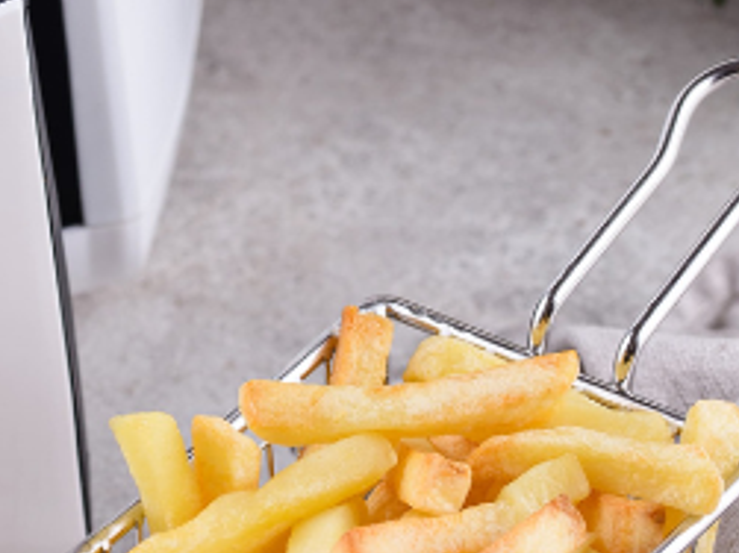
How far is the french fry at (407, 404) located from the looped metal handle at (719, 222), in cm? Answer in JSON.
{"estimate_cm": 8.5}
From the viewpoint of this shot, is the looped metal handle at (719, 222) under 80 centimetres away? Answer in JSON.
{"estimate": true}
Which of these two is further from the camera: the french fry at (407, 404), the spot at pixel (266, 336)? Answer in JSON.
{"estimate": "spot at pixel (266, 336)"}
